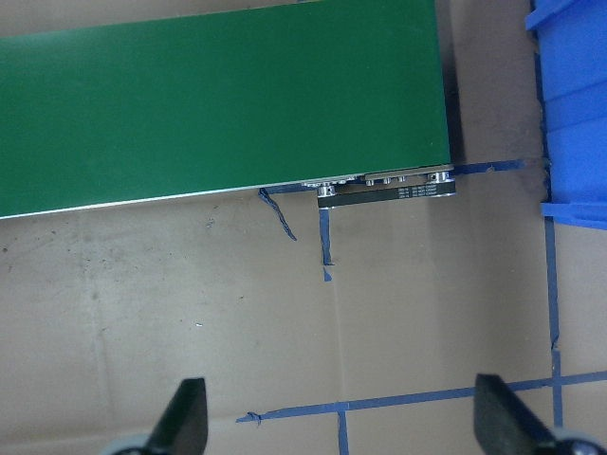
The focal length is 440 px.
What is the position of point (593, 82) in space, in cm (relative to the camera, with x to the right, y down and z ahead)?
(24.6, -12.4, 37.5)

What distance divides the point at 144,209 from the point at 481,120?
0.36 meters

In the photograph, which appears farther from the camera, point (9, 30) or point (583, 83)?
point (9, 30)

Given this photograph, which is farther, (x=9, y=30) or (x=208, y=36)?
(x=9, y=30)

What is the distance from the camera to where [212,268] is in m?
0.46

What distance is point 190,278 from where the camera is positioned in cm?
45.8

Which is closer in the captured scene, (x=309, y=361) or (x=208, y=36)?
(x=208, y=36)

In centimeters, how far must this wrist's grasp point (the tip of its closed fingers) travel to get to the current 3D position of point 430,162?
26.8

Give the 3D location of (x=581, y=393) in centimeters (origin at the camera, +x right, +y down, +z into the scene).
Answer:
(30.3, 18.2, 48.0)

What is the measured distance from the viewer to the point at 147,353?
462mm

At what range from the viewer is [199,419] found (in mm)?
137

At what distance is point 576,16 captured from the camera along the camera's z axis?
1.259ft

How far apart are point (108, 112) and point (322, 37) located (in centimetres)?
19.3

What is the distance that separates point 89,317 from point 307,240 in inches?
9.45

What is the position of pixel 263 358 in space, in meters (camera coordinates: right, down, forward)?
(-0.045, 0.139, 0.466)

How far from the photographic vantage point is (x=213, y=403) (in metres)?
0.47

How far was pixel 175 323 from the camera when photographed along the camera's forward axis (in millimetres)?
461

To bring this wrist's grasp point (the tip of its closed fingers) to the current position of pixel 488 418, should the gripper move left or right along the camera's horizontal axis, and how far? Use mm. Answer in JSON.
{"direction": "right", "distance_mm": 44}

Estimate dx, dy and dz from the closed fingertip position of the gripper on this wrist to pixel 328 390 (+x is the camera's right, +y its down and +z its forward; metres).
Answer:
(0.013, 0.116, 0.311)

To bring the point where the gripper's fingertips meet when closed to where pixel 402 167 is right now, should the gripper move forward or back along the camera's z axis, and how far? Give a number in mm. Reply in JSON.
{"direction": "forward", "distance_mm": 222}

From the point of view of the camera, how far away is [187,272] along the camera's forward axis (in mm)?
457

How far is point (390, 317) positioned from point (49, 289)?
35.5 centimetres

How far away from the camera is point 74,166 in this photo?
0.38 meters

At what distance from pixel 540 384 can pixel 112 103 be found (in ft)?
1.68

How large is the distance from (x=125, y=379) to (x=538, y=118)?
0.51m
